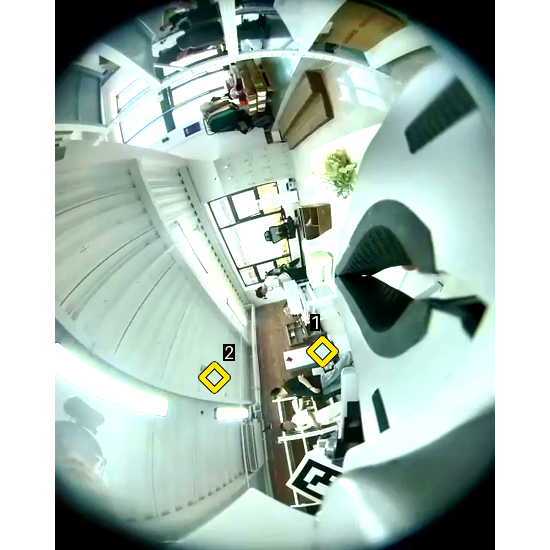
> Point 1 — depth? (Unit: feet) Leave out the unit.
10.7
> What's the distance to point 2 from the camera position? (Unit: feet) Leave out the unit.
7.0
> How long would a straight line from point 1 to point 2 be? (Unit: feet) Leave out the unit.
9.4
